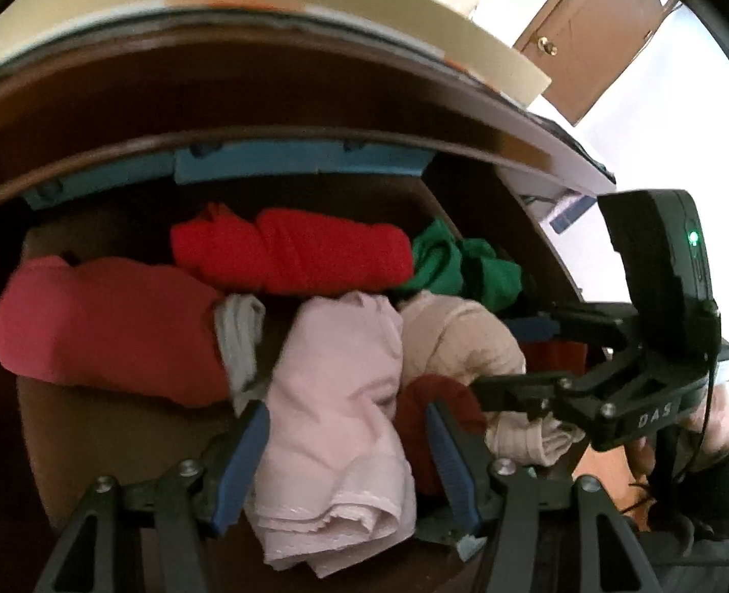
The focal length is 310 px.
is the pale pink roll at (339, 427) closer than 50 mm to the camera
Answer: no
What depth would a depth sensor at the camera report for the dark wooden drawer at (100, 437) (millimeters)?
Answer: ~92 mm
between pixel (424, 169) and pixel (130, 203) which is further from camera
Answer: pixel (424, 169)
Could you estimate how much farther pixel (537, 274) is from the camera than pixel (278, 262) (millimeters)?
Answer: ~84 mm
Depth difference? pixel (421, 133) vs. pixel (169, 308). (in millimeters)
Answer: ~54 mm
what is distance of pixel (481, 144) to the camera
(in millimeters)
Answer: ~183 mm
